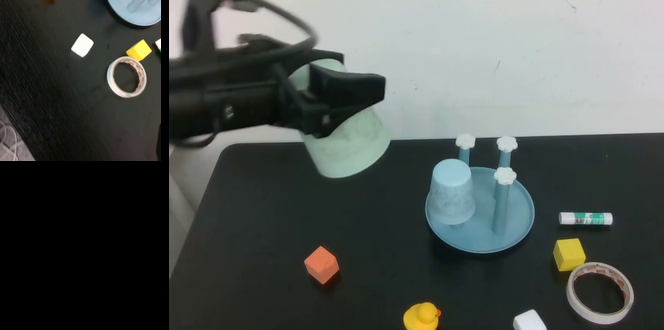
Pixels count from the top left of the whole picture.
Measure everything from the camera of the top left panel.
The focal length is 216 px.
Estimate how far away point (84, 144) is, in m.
0.448
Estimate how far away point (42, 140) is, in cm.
42.0
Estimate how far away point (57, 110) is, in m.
0.443
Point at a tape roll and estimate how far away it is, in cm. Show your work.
Position in the image: (127, 77)
Edge pixels: (121, 57), (131, 96)
Span in the image = √((131 − 121)² + (96 − 57)²) = 40 px
True span ≈ 9.4 cm
Distance = focal length × true span / span in the image = 216 × 9.4 / 40 = 50.8 cm
